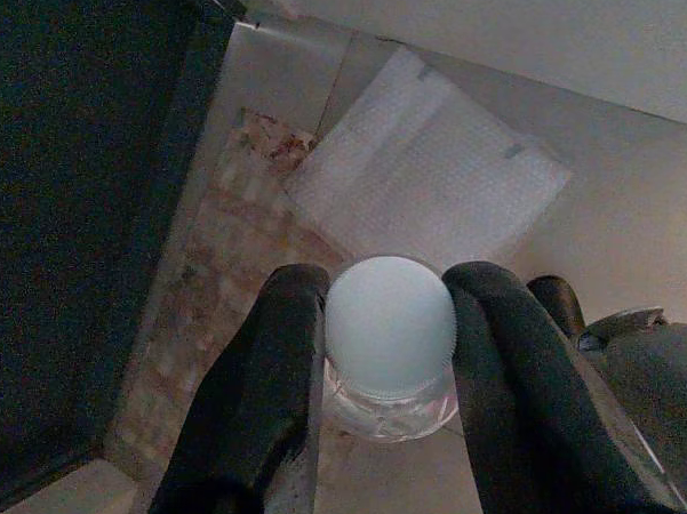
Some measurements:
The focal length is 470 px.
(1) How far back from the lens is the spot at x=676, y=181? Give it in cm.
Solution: approx. 55.2cm
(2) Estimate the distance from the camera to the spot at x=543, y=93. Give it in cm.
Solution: approx. 58.5cm
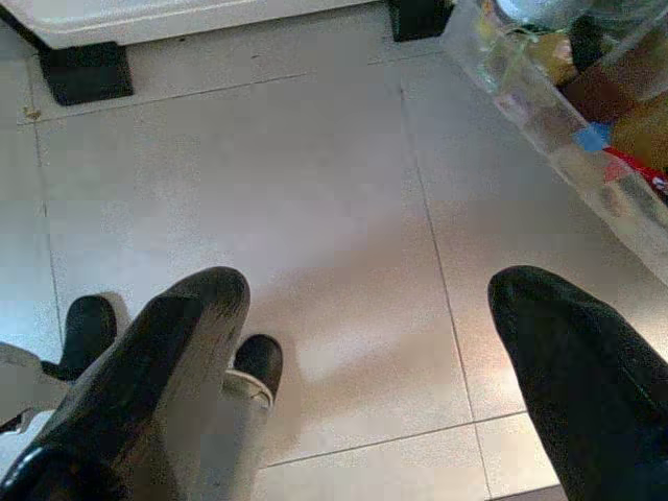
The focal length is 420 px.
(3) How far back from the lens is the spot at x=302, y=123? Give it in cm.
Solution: approx. 65.6cm
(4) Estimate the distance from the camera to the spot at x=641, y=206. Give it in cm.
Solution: approx. 48.0cm
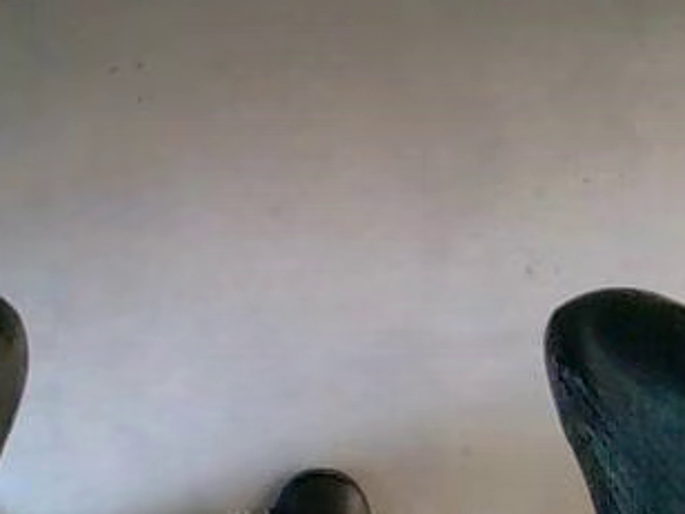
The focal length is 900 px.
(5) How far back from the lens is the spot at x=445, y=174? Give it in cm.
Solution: approx. 65.6cm
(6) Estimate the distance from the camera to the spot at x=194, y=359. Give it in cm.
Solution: approx. 63.8cm
